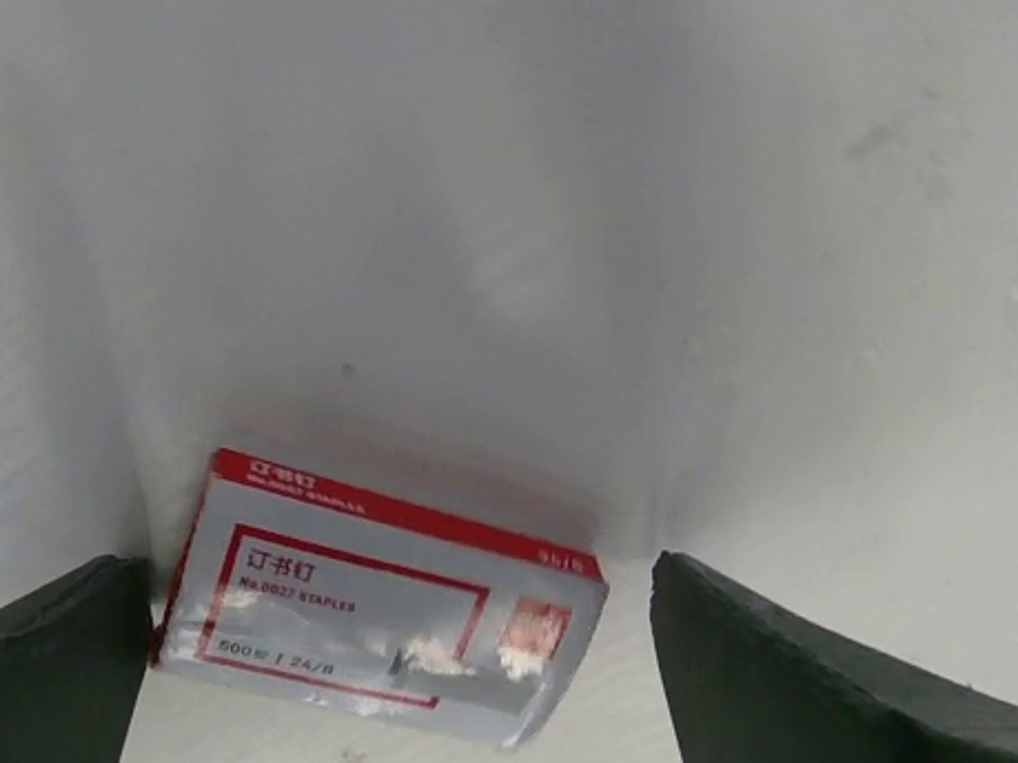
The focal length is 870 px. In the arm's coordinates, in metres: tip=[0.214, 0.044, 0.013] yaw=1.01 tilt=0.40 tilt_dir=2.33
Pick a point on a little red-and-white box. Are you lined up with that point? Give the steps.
Little red-and-white box: pixel (329, 591)
Spot straight below the gripper: (396, 566)
Offset right in the image ≈ -0.012 m
Offset up in the image ≈ 0.003 m
Image right, in the arm's axes = (cos(yaw), sin(yaw)) = (cos(1.01), sin(1.01)) = (0.532, 0.847)
Image up, in the arm's axes = (-sin(yaw), cos(yaw)) = (-0.847, 0.532)
Move = offset right · image right + offset up · image up = -0.012 · (0.532, 0.847) + 0.003 · (-0.847, 0.532) = (-0.009, -0.009) m
Target = tip + move = (0.214, 0.044) + (-0.009, -0.009) = (0.205, 0.035) m
Length of the move = √((-0.009)² + (-0.009)²) = 0.013 m
Lined up (within 0.02 m)? 0.013 < 0.02, so yes
